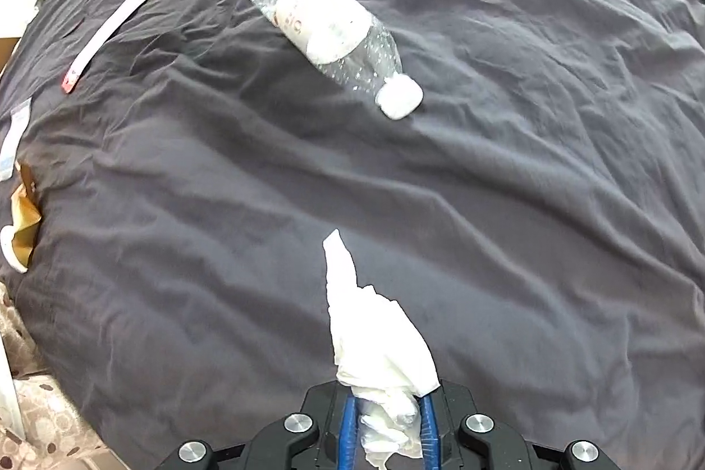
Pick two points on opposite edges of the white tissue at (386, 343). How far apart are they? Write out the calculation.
Real size ≈ 2.6 cm
Opposite edges: (335, 362), (418, 332)
Apparent size = sqrt((418 - 335)^2 + (362 - 332)^2) = 88 px
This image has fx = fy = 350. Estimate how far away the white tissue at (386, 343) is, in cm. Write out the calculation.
Distance = focal length * real size / apparent size = 350 * 2.6 / 88 = 10.3 cm
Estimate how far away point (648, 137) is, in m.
0.204
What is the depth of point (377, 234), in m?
0.223
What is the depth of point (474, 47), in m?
0.238
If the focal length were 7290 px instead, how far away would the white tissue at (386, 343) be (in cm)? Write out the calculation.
Distance = focal length * real size / apparent size = 7290 * 2.6 / 88 = 215.4 cm
